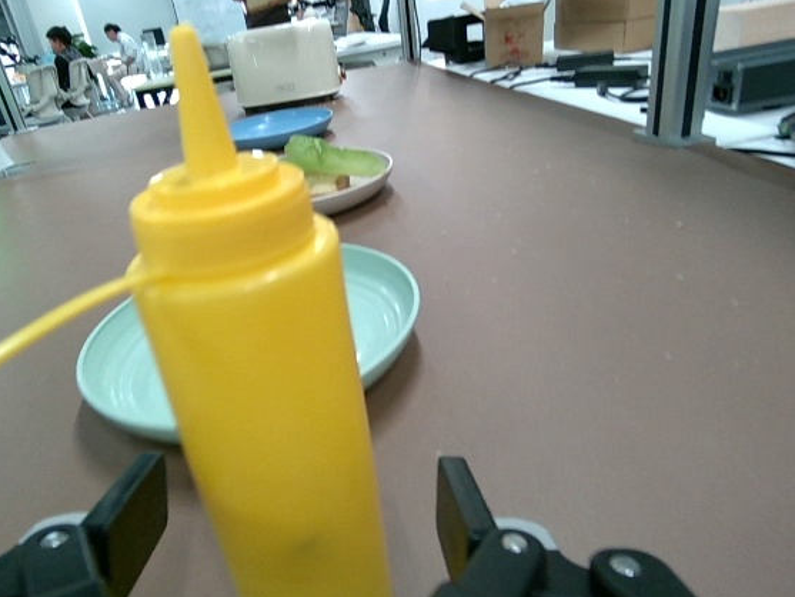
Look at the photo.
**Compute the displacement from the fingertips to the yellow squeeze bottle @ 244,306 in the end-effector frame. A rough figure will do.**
8 millimetres to the left, then 61 millimetres up, then 55 millimetres back

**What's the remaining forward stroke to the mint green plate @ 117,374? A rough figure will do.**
about 143 millimetres

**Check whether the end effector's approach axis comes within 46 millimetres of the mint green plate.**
no

